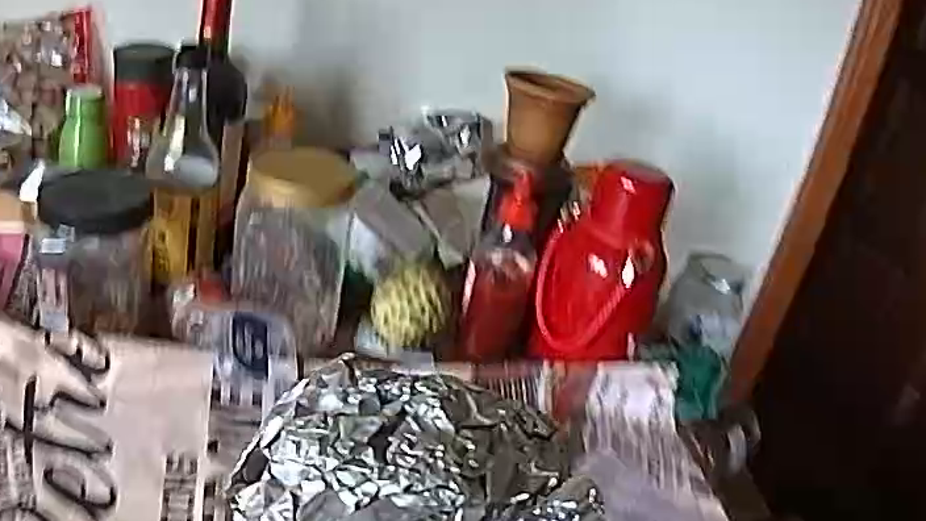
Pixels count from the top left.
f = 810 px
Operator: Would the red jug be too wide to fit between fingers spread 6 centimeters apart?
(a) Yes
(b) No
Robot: a
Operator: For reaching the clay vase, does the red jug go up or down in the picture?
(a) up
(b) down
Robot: a
